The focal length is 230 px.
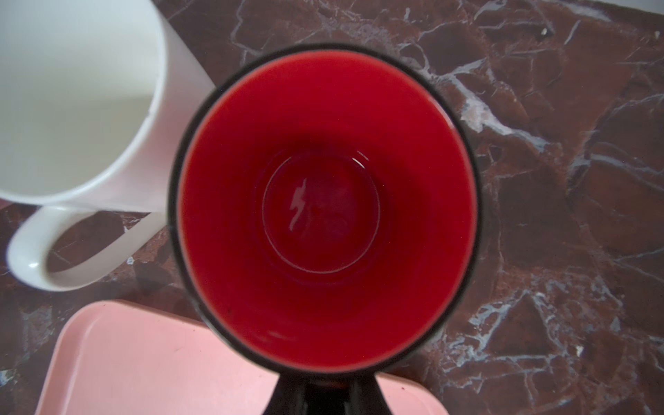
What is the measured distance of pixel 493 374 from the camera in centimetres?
15.8

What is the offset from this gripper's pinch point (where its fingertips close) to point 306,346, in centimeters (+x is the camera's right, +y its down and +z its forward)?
(-0.4, -1.3, -2.5)

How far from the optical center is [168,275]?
0.173 metres

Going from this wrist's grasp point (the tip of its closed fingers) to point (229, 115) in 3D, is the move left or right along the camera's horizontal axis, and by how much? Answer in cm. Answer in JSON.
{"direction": "left", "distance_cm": 2.7}

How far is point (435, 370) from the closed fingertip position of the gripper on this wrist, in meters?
0.114

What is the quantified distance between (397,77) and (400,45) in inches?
5.78

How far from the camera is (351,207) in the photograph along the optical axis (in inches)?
5.22

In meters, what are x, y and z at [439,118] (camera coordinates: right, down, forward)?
(0.034, -0.025, 0.068)

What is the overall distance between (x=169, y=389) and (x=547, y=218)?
0.289 m

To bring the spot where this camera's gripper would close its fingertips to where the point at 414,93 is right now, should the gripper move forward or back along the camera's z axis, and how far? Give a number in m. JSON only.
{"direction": "back", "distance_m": 0.026}

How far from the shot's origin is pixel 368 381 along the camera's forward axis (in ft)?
0.202

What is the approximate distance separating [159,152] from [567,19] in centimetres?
28.5

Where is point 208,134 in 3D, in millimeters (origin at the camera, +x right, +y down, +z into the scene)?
(-33, -20, 67)

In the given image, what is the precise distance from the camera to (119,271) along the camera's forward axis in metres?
0.175

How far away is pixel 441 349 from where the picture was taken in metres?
0.160

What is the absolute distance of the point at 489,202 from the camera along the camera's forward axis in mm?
168

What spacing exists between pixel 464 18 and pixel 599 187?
0.151 metres

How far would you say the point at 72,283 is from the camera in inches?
4.07

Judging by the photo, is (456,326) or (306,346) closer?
(306,346)

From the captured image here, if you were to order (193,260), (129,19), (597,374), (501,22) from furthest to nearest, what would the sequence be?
(501,22) > (597,374) > (129,19) > (193,260)

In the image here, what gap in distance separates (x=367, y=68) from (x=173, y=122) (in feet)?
0.226

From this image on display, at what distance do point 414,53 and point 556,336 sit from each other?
0.702ft

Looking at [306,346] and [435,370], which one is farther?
[435,370]

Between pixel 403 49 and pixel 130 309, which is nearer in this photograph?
pixel 130 309

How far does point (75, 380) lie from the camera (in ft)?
0.546

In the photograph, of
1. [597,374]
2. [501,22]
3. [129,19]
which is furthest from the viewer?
[501,22]

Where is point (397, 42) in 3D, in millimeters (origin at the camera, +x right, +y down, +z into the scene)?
(58, -121, 182)
